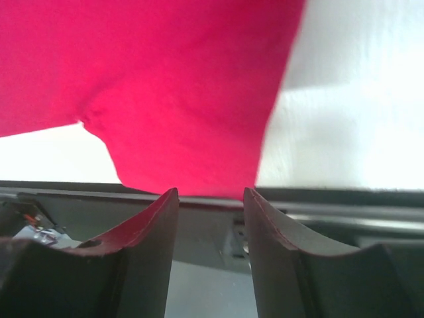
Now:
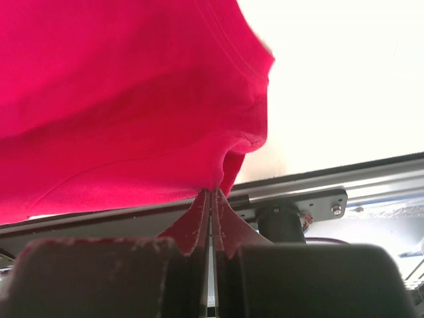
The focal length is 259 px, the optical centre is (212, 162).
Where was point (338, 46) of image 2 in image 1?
out of view
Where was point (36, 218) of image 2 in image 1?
[67, 182]
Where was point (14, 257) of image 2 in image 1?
[52, 220]
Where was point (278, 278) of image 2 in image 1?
on the gripper
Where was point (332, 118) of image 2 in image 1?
out of view
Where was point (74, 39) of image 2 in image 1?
out of view
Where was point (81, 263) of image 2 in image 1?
on the gripper
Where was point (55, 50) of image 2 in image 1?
out of view
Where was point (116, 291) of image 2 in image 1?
on the gripper
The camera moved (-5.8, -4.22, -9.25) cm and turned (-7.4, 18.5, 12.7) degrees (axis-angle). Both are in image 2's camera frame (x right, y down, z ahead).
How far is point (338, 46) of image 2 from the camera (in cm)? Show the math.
Match in image 1: out of view, so can't triangulate
Depth by eye ≈ 21.1 cm
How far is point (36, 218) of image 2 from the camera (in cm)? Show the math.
Match in image 1: (67, 182)
Lens distortion: small
With the camera's turn undone = (67, 182) rotated by (7.4, -18.5, -12.7) degrees = (-62, 200)
Parallax in x = -62 − 36 = -98 px
Pixels from centre = -62 − 212 = -274 px
Depth = (focal length × move right − pixels from centre × move ahead) / parallax = (259 × (-5.8) − (-274) × (-9.25)) / (-98) = (-1502.2 − 2534.5) / (-98) = -4036.7 / (-98) = 41.2 cm
